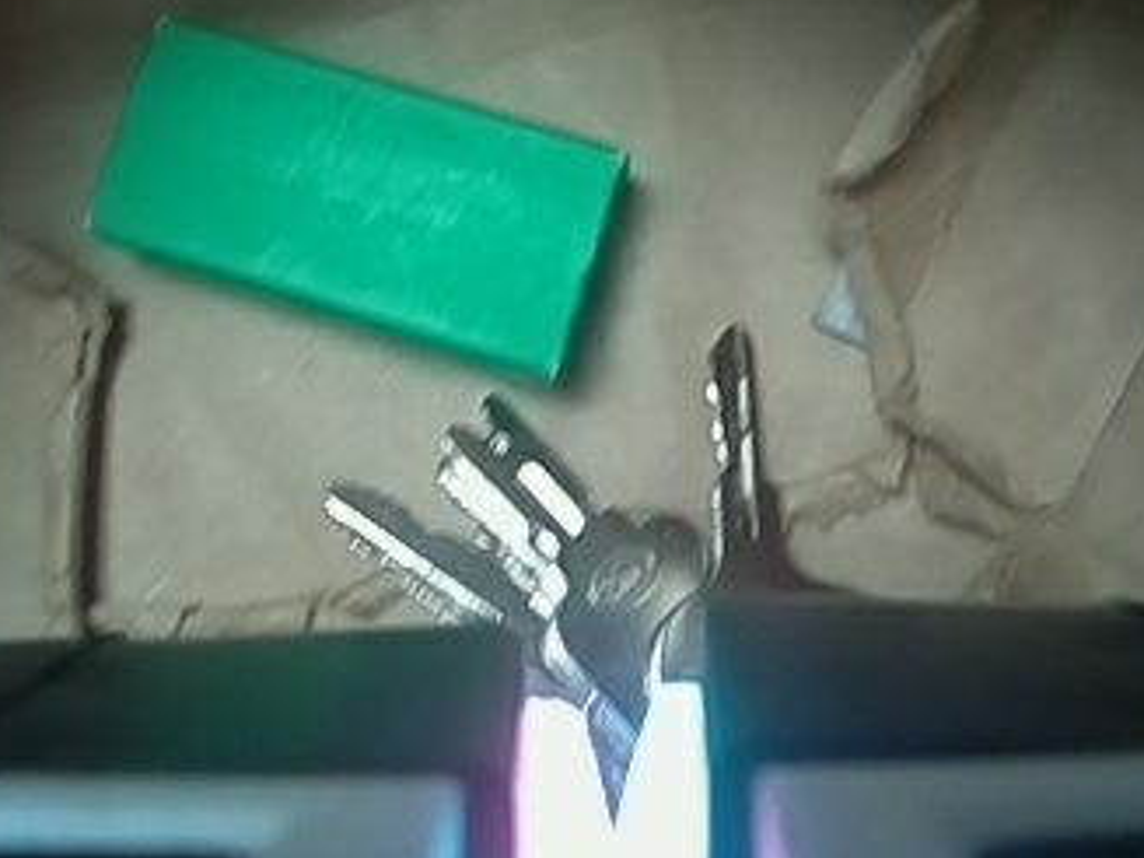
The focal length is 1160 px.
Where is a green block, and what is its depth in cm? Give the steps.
Pixel: (411, 211)
Opposite edges: (123, 121), (594, 269)
Span in pixels = √((594 - 123)² + (269 - 121)²) = 494 px
Physical span ≈ 6.1 cm
Distance = focal length · physical span / span in pixels = 1160 · 6.1 / 494 = 14.3 cm
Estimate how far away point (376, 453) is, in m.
0.14
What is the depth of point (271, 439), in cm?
14.6
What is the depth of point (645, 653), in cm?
13.6
